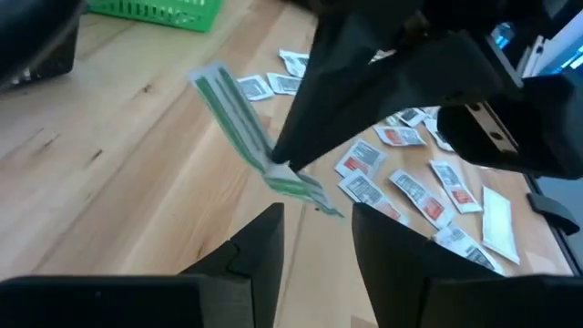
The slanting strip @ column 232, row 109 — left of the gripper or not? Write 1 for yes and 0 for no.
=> 1
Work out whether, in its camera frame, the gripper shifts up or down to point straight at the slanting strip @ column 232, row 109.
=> up
